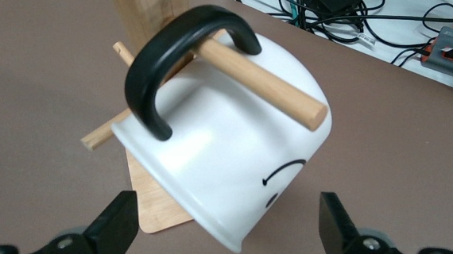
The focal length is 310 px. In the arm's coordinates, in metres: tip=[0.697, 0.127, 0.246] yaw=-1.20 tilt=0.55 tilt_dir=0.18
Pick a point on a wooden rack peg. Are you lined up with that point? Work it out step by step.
Wooden rack peg: at (261, 78)
Where the gripper would land: (228, 209)
Offset right in the image ≈ 0.007 m
Offset up in the image ≈ 0.035 m
Image right, in the arm's axes = (cos(yaw), sin(yaw)) = (cos(-1.20), sin(-1.20)) = (0.362, -0.932)
Image up, in the arm's axes = (-sin(yaw), cos(yaw)) = (0.932, 0.362)
Move = offset right × image right + offset up × image up = 0.007 × (0.362, -0.932) + 0.035 × (0.932, 0.362) = (0.035, 0.006) m
Target = tip + move = (0.697, 0.127) + (0.035, 0.006) = (0.732, 0.133) m
Distance to move = √(0.035² + 0.006²) = 0.036 m
Lined up (within 0.02 m)? 0.036 ≥ 0.02, so no
